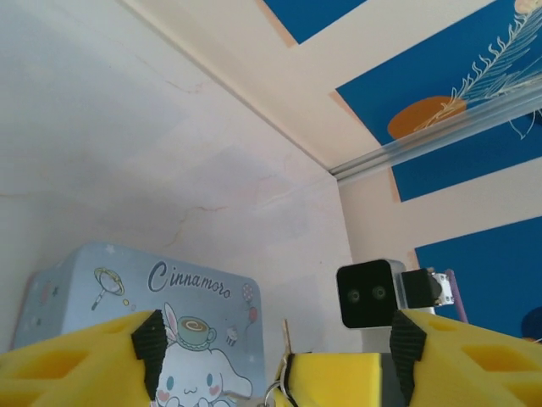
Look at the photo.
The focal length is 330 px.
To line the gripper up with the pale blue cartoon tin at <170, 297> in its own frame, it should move 7 centimeters to the left and 9 centimeters down.
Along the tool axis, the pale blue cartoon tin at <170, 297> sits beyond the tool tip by 11 centimeters.
